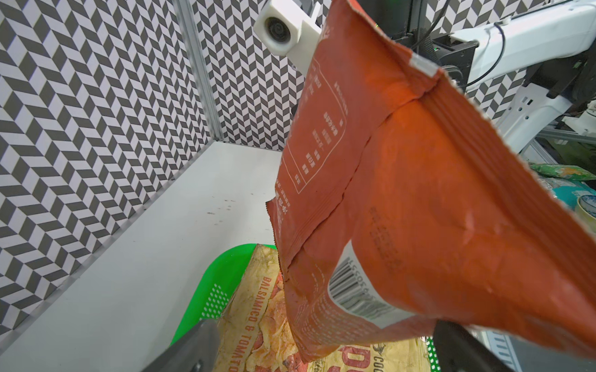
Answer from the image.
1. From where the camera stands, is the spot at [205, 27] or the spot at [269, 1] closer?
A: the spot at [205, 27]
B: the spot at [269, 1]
B
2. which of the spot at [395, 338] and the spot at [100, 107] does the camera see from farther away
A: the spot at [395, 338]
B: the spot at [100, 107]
B
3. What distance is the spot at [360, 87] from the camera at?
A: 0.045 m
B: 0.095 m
B
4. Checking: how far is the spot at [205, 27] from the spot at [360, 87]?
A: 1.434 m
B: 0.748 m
B
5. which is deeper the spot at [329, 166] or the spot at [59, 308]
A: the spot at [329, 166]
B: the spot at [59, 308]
B
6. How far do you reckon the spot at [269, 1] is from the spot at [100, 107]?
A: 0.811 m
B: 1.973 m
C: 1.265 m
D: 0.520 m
D
